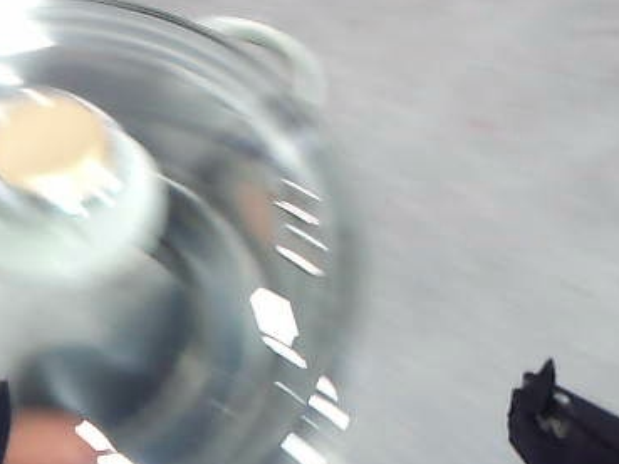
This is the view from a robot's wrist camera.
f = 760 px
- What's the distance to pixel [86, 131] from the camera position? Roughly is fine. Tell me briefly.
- It's about 25cm away.
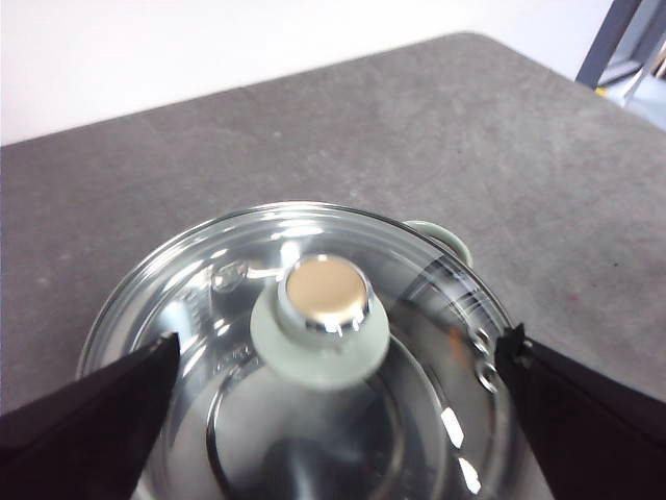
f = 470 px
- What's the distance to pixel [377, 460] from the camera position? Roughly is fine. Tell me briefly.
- It's about 34cm away.
